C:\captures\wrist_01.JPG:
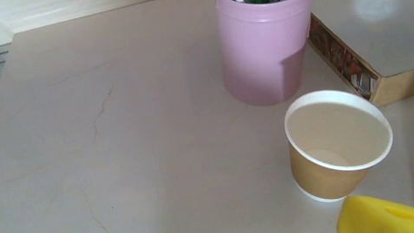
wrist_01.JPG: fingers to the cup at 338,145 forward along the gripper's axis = 241 millimeters
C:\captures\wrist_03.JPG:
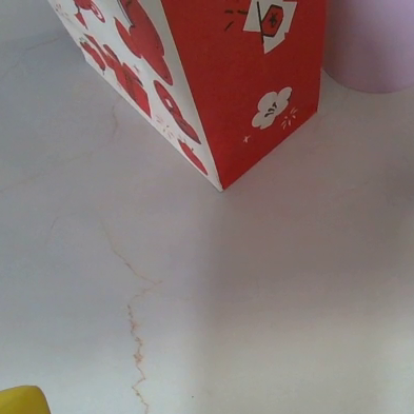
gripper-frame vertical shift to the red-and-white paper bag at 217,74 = Up: 62 millimeters
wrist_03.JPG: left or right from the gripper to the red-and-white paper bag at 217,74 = Left
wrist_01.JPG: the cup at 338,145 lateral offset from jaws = Right: 192 millimeters
